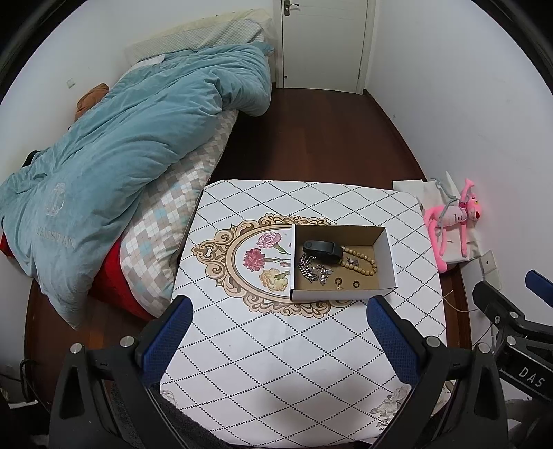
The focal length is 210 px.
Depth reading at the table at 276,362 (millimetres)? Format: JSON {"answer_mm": 314}
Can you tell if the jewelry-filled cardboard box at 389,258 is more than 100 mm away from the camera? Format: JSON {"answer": true}
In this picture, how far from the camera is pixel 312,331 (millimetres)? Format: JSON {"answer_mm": 340}
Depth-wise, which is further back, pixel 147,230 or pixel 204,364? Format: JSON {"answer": "pixel 147,230"}
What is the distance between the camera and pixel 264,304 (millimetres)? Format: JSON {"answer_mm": 368}
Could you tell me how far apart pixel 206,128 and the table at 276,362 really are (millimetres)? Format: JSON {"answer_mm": 600}
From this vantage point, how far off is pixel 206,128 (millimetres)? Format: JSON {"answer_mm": 527}
